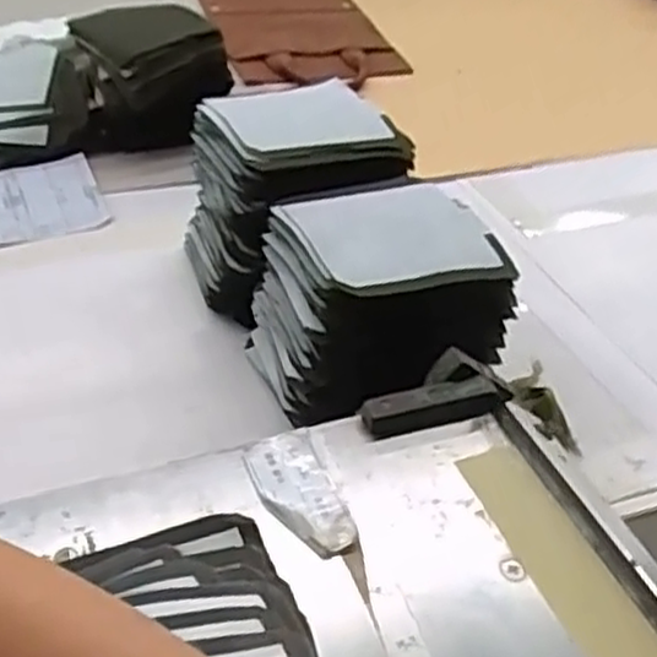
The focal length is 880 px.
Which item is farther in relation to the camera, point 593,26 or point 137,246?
point 593,26

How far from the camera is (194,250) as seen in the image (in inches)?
30.19

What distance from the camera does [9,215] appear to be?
33.03 inches

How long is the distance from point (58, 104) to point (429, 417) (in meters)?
0.609

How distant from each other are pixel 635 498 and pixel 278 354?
27.2cm

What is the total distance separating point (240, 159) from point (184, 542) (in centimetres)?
33.0

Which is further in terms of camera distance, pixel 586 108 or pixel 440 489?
pixel 586 108

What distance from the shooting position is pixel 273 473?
46.9cm

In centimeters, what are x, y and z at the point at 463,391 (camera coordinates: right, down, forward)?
(7.9, 3.7, 51.8)

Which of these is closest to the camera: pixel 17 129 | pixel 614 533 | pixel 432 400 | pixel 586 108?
pixel 614 533

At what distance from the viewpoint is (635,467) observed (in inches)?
25.67

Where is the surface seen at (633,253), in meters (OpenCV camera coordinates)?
(0.334, -0.083, 0.970)

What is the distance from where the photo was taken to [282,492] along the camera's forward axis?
1.503 ft

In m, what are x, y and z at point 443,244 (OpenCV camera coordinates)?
(0.078, -0.057, 0.599)

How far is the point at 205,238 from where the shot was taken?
764 mm

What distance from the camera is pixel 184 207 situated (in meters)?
0.859

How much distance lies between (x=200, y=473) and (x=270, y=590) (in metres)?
0.078

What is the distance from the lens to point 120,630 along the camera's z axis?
27.1cm

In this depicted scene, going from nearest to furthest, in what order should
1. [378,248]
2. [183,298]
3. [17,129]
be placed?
[378,248] < [183,298] < [17,129]

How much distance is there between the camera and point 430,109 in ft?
4.069

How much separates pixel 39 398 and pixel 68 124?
0.334 metres

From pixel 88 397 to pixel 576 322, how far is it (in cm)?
44.8

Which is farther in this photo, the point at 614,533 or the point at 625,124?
the point at 625,124
